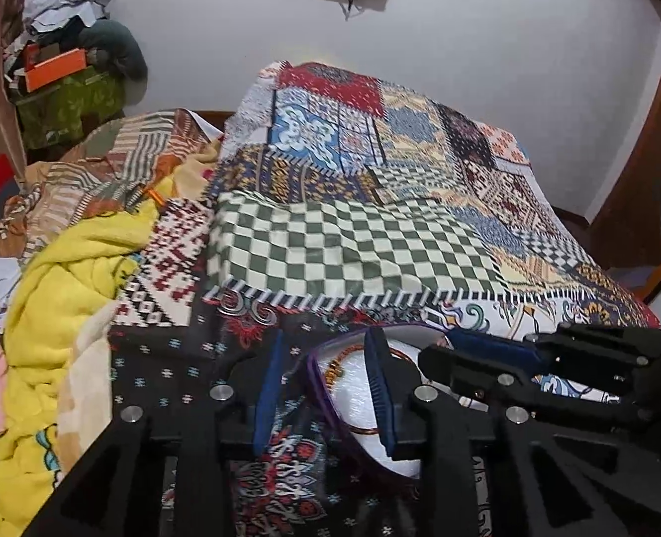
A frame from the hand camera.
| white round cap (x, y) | can't see any white round cap |
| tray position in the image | (x=356, y=381) |
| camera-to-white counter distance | can't see any white counter |
